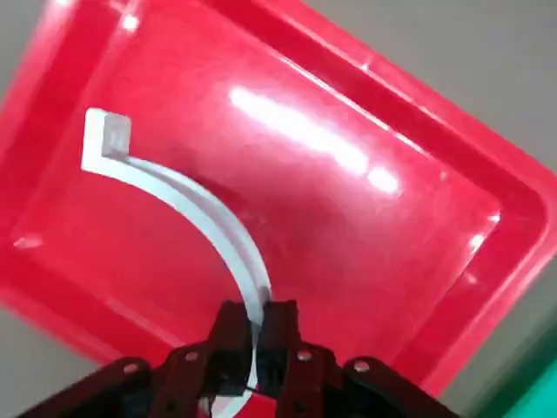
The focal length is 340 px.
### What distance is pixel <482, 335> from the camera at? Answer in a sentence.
In camera coordinates, pixel <482, 335> has a depth of 0.213 m.

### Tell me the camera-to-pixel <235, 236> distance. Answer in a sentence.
The depth of pixel <235, 236> is 0.135 m.

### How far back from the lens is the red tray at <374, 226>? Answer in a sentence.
Along the camera's viewing axis, the red tray at <374, 226> is 0.232 m out.

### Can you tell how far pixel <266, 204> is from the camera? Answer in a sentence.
In this image, the depth of pixel <266, 204> is roughly 0.233 m.

